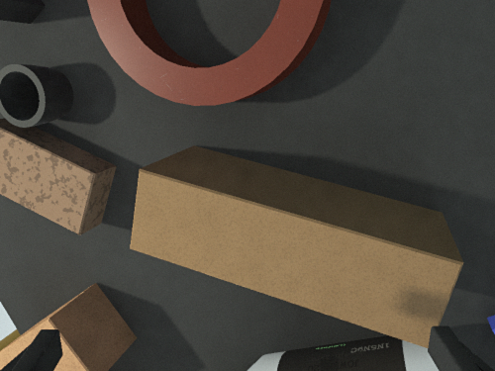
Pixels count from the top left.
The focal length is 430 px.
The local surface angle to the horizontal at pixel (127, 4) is 90 degrees.
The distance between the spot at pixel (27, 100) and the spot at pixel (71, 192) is 0.059 m.
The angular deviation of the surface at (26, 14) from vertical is 0 degrees.
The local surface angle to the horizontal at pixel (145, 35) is 90 degrees.
